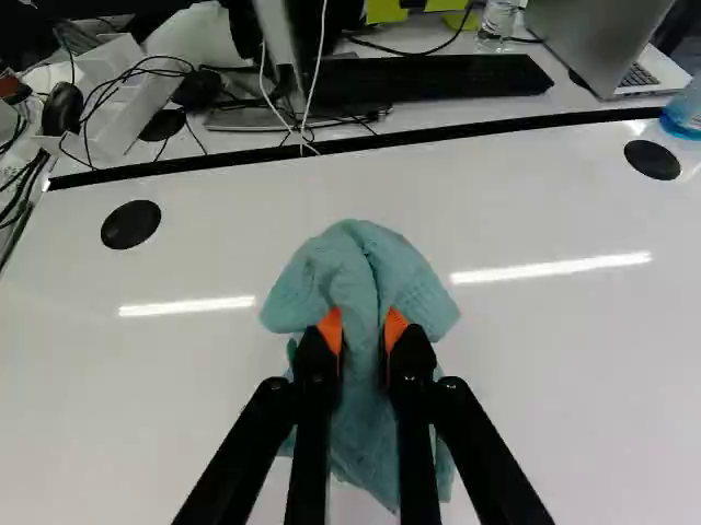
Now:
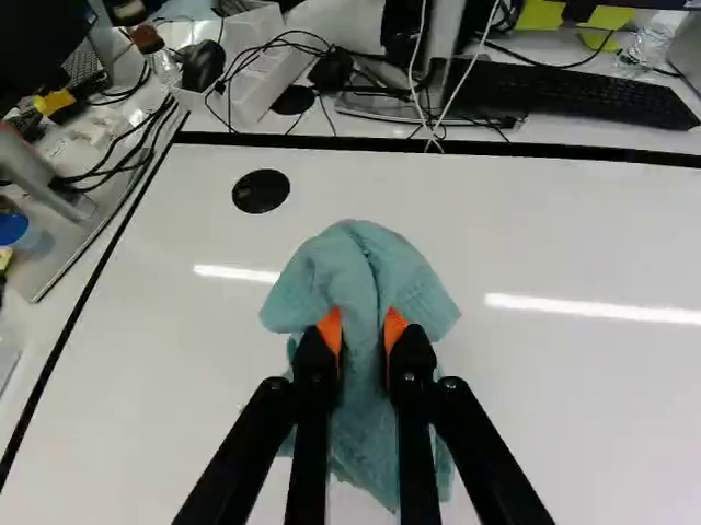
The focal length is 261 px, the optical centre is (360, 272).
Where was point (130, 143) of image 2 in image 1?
[7, 198]
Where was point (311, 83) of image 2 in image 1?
[179, 105]
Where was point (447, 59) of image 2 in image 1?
[293, 64]
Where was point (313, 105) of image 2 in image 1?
[183, 127]
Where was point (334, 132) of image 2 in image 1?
[204, 151]
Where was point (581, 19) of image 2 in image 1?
[422, 6]
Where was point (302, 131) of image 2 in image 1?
[172, 156]
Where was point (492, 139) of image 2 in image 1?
[360, 134]
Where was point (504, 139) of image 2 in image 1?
[371, 133]
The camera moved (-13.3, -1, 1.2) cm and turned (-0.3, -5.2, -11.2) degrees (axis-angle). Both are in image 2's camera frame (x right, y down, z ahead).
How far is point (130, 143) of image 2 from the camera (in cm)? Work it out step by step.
In image 1: (7, 198)
Lens distortion: too large to triangulate
Estimated depth ≈ 50.7 cm
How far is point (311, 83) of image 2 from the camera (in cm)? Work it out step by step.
In image 1: (179, 105)
Lens distortion: small
Without the rotation = (179, 105) rotated by (0.3, 5.2, 11.2) degrees = (245, 83)
Shift in x = 245 - 311 = -66 px
Pixels from centre = 245 - 360 = -115 px
Depth = (focal length * move right - pixels from centre * move ahead) / shift = (261 * (-13.3) - (-115) * 1.2) / (-66) = (-3471.3 - (-138)) / (-66) = -3333.3 / (-66) = 50.5 cm
